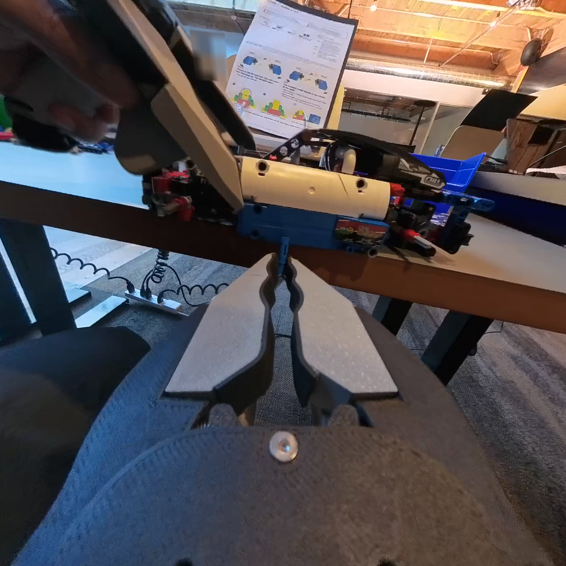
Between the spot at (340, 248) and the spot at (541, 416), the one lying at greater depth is the spot at (541, 416).
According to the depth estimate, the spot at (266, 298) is 4.1 inches from the camera.
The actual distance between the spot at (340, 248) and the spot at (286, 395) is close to 30.7 inches.
